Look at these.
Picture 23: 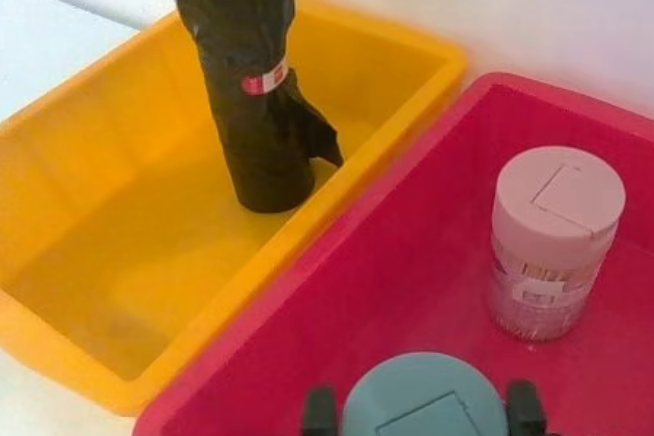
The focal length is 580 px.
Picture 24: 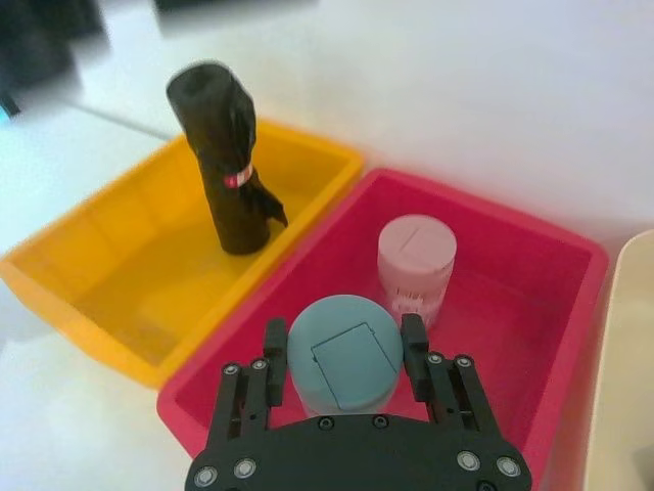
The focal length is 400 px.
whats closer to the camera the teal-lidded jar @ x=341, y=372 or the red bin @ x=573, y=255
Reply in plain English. The teal-lidded jar.
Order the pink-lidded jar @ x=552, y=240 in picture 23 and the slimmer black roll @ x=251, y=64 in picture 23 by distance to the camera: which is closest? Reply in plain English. The pink-lidded jar, by the look of it.
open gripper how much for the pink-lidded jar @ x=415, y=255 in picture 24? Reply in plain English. Maybe 4.9cm.
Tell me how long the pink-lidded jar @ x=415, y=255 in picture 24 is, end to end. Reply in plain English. 7.2cm or so.
